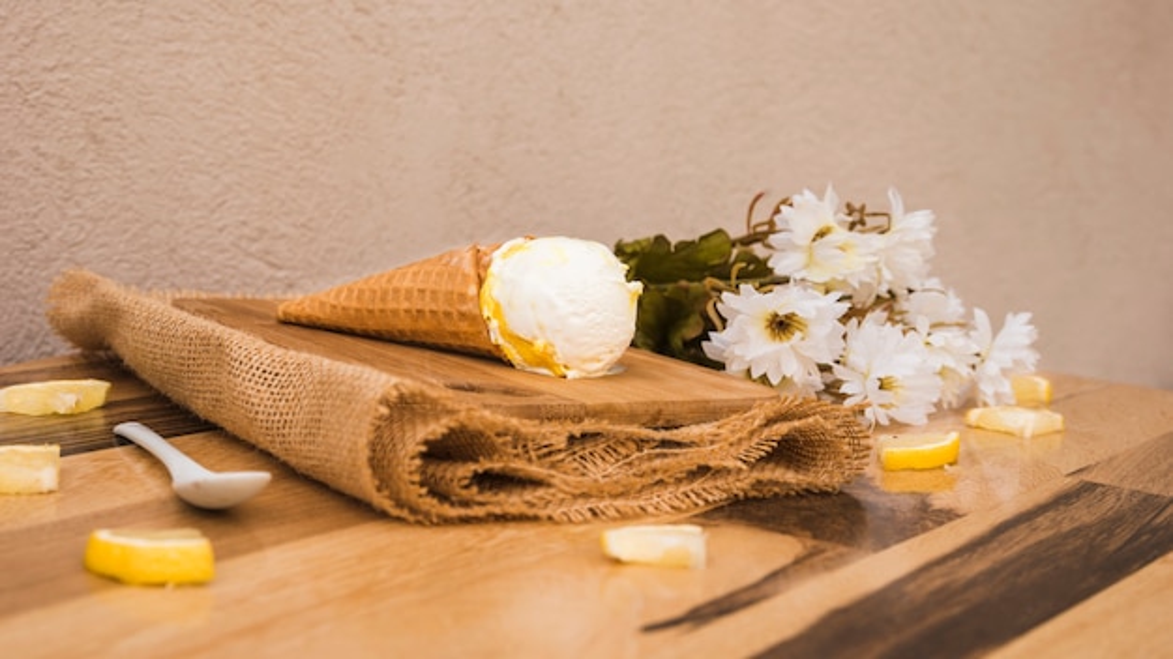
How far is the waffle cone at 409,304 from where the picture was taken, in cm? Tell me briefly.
The camera is separated from the waffle cone at 409,304 by 84.8 centimetres.
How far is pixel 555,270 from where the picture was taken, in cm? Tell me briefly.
The camera is separated from pixel 555,270 by 79.6 centimetres.
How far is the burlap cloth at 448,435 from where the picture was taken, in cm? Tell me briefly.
The camera is separated from the burlap cloth at 448,435 by 68.0 centimetres.
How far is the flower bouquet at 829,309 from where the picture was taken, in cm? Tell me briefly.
The camera is separated from the flower bouquet at 829,309 by 87.7 centimetres.
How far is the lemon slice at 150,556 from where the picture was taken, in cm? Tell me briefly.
The camera is separated from the lemon slice at 150,556 by 59.3 centimetres.
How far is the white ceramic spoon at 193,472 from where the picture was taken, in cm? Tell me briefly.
The camera is separated from the white ceramic spoon at 193,472 by 67.7 centimetres.
